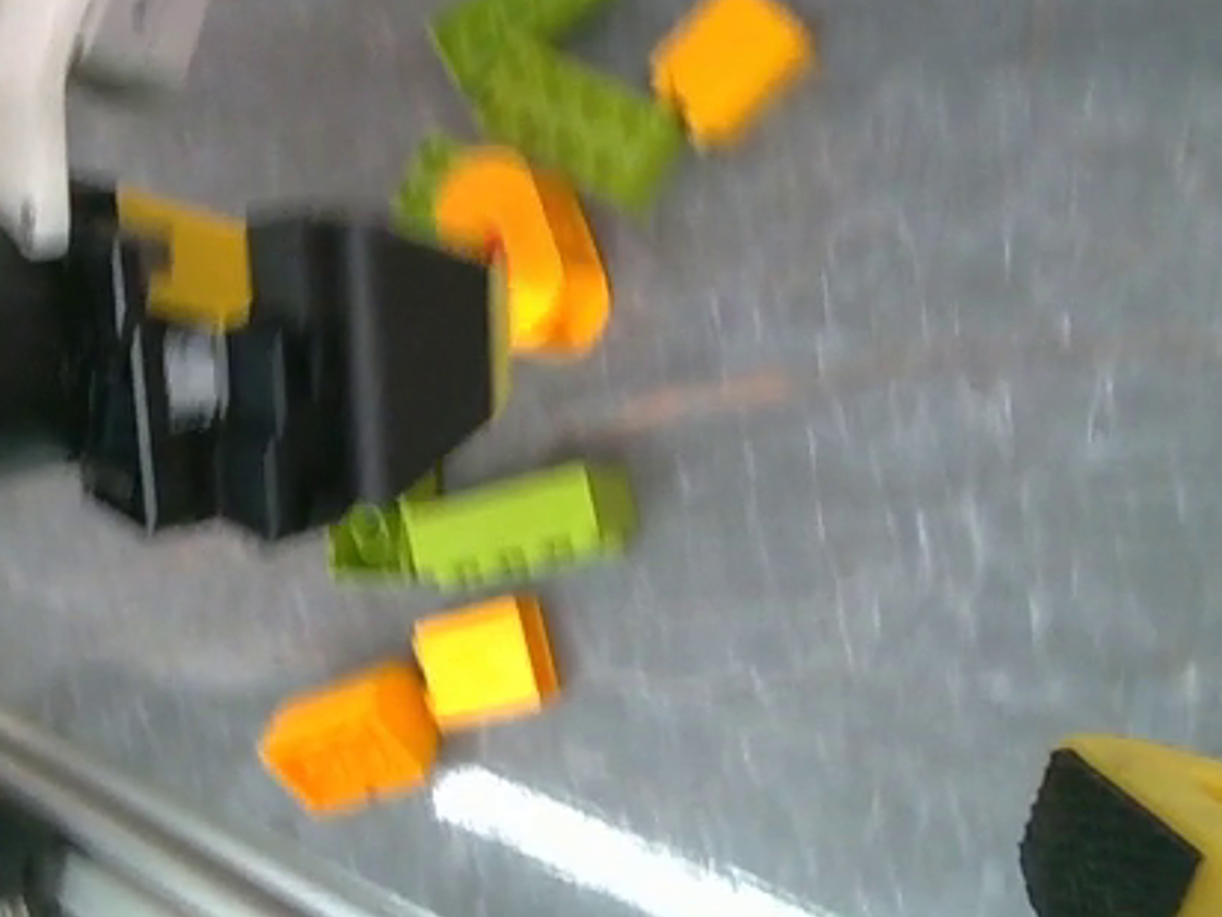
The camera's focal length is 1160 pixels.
[request] To crop this photo so the rectangular orange plastic brick located at x=354, y=743 stays in but the green brick located at x=565, y=114 is cut off, which side should I trim from, left or right?
[reply] right
[request] Which way, right or left in the camera's view, would the rectangular orange plastic brick located at x=354, y=743 move if kicked on the side turned away from the green brick located at x=565, y=114?
[reply] right
[request] Scrolling through this picture from its lower end, which of the rectangular orange plastic brick located at x=354, y=743 or the green brick located at x=565, y=114 do you come across first?
[reply] the rectangular orange plastic brick
